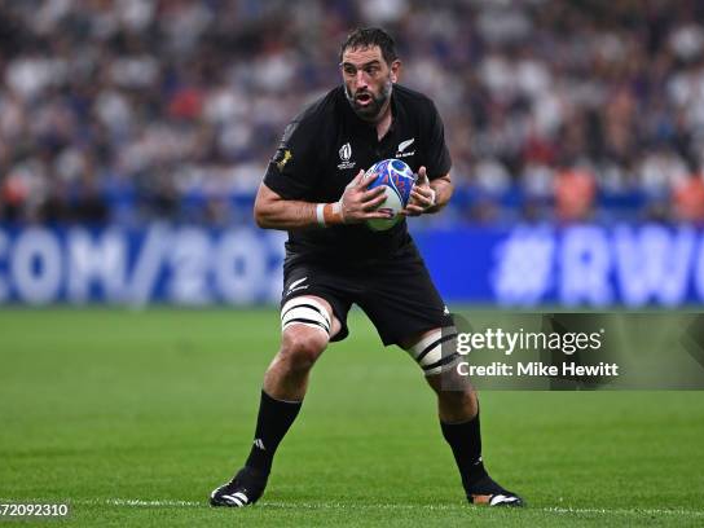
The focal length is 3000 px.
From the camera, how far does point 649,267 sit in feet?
152

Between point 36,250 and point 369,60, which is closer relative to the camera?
point 369,60

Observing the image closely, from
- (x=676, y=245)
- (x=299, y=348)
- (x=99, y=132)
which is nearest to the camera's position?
(x=299, y=348)

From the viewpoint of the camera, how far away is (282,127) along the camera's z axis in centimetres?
5420

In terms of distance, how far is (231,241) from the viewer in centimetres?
4820

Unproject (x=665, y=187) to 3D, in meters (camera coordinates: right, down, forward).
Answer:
(5.19, -1.27, 49.59)

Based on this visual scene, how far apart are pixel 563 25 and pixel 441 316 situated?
4255 centimetres

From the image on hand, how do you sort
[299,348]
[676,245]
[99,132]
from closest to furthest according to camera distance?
1. [299,348]
2. [676,245]
3. [99,132]

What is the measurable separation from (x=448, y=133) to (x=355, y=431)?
31313 mm

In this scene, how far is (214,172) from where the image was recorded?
53547 millimetres

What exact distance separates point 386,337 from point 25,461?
4.28 metres

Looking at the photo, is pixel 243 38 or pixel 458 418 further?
pixel 243 38

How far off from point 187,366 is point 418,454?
483 inches

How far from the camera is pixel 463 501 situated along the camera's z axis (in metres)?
16.3

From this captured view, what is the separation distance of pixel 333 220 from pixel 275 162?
0.58 metres

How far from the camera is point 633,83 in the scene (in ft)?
181

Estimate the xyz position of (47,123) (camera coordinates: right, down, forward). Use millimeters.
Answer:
(-5562, -2563, 54816)

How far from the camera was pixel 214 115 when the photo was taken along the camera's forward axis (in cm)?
5520

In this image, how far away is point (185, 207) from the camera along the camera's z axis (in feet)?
165

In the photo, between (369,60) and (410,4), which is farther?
(410,4)

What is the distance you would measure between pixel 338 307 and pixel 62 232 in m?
33.5

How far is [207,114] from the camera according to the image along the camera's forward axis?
55.4m

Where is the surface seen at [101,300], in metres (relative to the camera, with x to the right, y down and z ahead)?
(-4.12, 0.61, 49.43)
